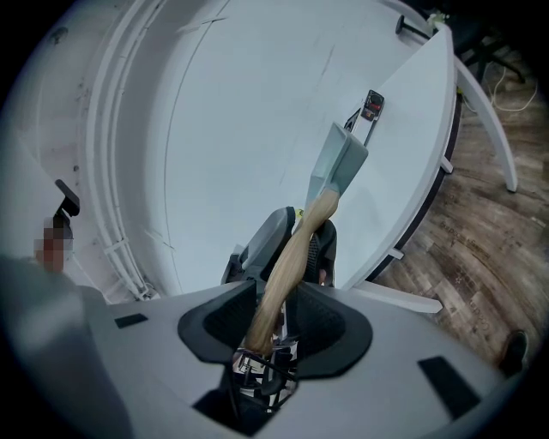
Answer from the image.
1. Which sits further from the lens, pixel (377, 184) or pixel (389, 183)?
My answer is pixel (377, 184).
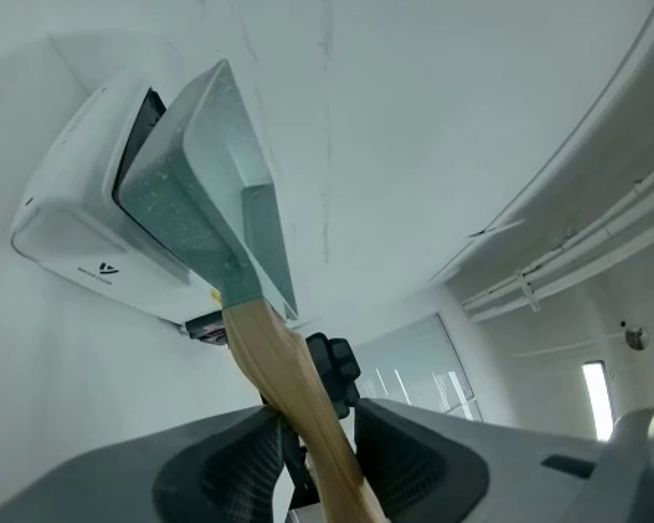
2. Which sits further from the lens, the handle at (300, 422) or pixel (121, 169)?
My answer is pixel (121, 169).
